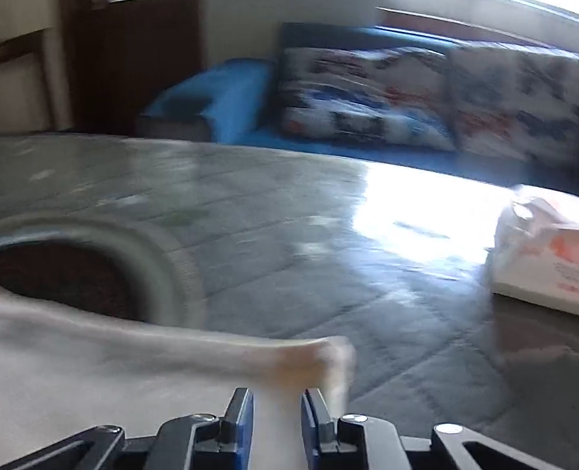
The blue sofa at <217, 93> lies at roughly 47.8 inches from the camera.
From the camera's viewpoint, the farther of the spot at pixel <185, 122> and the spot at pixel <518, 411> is the spot at pixel <185, 122>.
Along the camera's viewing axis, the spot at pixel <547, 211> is 10.4 inches out.
